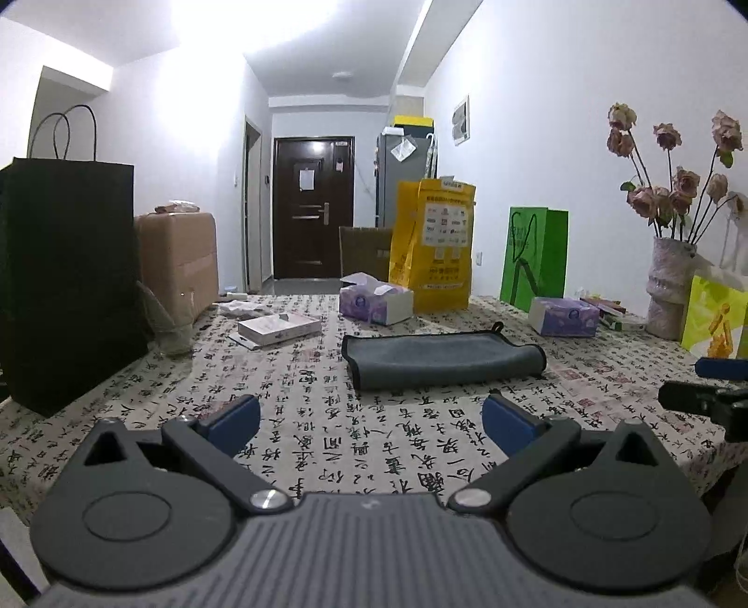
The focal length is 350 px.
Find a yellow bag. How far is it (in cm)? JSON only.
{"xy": [432, 233], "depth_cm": 74.4}
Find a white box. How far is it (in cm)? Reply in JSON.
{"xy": [274, 328], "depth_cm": 59.7}
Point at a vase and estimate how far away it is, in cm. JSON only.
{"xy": [671, 273], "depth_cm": 57.8}
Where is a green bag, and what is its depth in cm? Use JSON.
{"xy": [538, 231], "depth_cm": 77.4}
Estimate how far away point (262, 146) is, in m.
4.12
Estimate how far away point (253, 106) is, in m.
3.41
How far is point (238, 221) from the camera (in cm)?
337.9
